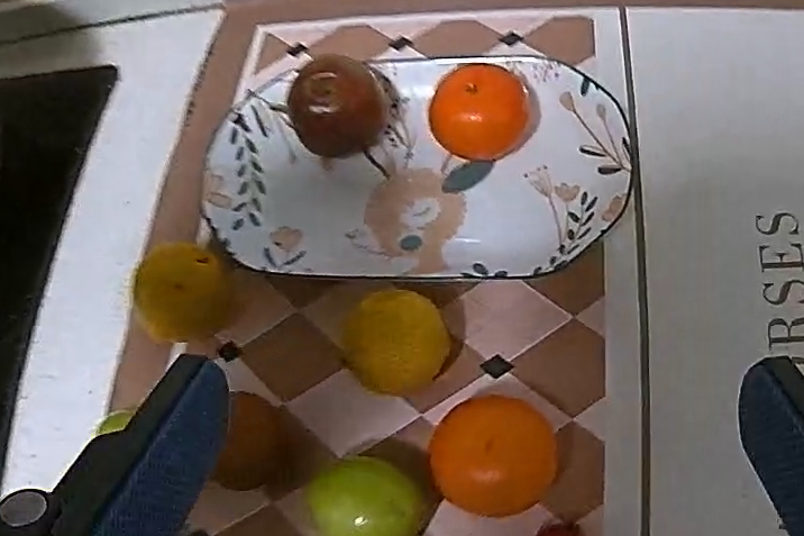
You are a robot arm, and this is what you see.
**Question:** From the camera's viewpoint, should the brown apple be moved left or right to close the sideways gap to the orange @ (x=478, y=112)? Return JSON.
**Answer:** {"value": "right"}

**Question:** If every pixel's x is replaced by the image width minus x, which side of the brown apple does the orange @ (x=478, y=112) land on, right or left? Return JSON.
**Answer:** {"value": "left"}

**Question:** To set a cup down right next to the oval patterned plate @ (x=577, y=197), which side of the image should it go on, left or right? Return JSON.
**Answer:** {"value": "right"}

